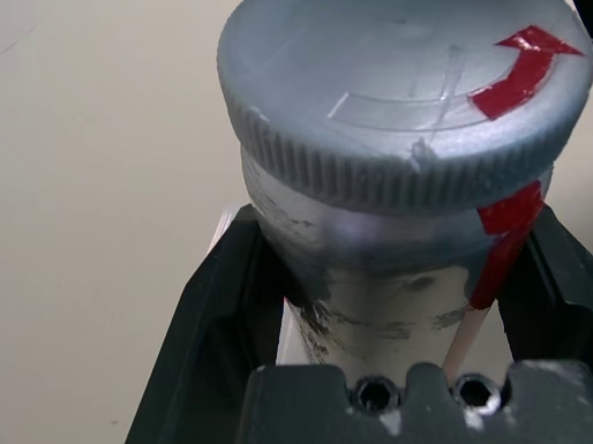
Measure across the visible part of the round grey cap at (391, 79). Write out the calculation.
True size: about 5.6 cm
Opposite edges: (220, 79), (591, 79)
Size in the image = 591 - 220 = 371 px
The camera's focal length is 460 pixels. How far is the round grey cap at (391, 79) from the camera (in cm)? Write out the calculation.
Depth = focal length * true size / size in the image = 460 * 5.6 / 371 = 6.9 cm
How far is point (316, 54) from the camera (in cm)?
7.2
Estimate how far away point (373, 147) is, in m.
0.062
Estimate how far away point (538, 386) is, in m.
0.060
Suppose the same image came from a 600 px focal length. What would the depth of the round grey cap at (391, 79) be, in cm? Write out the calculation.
Depth = focal length * true size / size in the image = 600 * 5.6 / 371 = 9.1 cm
